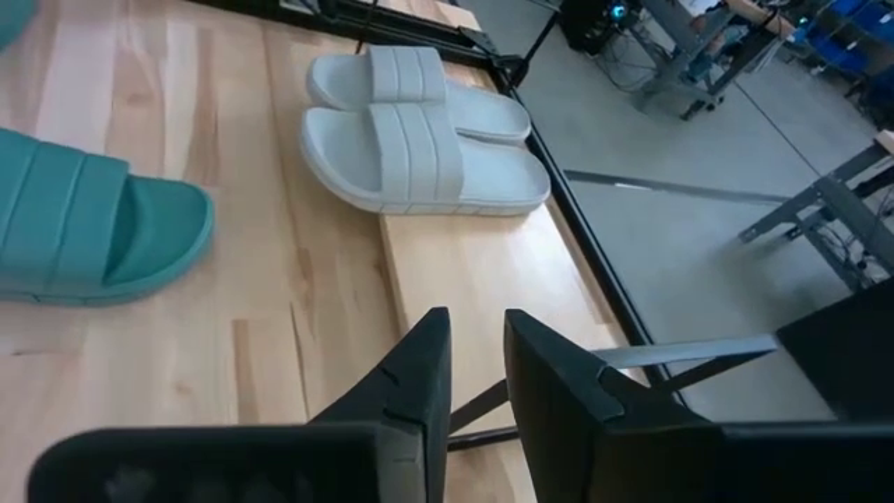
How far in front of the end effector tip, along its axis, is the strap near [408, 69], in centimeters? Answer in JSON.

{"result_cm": 38.3}

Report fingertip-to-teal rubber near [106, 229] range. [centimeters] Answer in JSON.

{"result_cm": 28.9}

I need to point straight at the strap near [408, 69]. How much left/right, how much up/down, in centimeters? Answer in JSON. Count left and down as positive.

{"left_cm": 4.7, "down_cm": -6.3}

